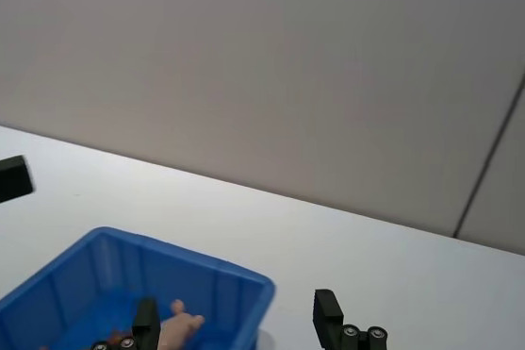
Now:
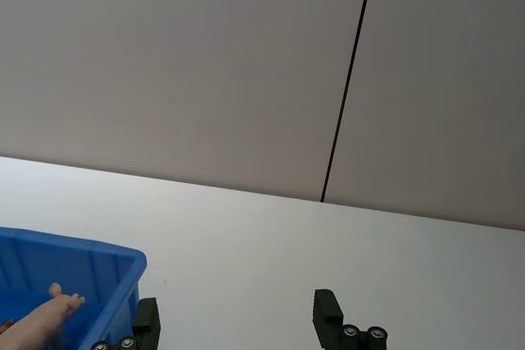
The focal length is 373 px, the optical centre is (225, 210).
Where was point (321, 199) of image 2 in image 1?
[454, 235]
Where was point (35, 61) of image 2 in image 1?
[165, 66]
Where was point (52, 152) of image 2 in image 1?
[167, 155]
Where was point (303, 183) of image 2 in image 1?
[437, 217]
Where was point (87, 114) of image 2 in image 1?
[207, 121]
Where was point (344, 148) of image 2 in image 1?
[498, 180]
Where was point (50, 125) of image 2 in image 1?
[169, 129]
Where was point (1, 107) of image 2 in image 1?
[127, 108]
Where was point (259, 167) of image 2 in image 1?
[386, 191]
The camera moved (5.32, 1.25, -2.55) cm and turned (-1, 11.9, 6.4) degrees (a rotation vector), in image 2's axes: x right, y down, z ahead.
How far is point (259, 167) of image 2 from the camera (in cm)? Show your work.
Same point in image 1: (386, 191)
Lens distortion: small
Without the rotation = (386, 191) rotated by (1, -11.9, -6.4) degrees = (298, 173)
Disparity in x = 298 - 259 = 39 px
Pixels from centre = 298 - 225 = 73 px
Depth = (focal length * move right - pixels from centre * move ahead) / disparity = (373 * 5.32 - 73 * (-2.55)) / 39 = (1984.36 - (-186.15)) / 39 = 2170.51 / 39 = 55.7 cm
